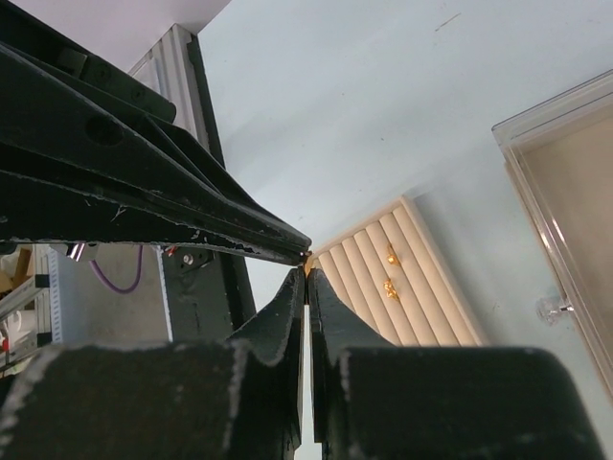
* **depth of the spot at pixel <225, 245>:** 5.1 inches
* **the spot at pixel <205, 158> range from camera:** 6.4 inches
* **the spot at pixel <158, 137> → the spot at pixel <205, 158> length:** 1.0 inches
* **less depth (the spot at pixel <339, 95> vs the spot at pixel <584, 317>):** the spot at pixel <584, 317>
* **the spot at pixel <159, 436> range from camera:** 1.2 inches
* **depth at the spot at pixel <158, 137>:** 5.5 inches
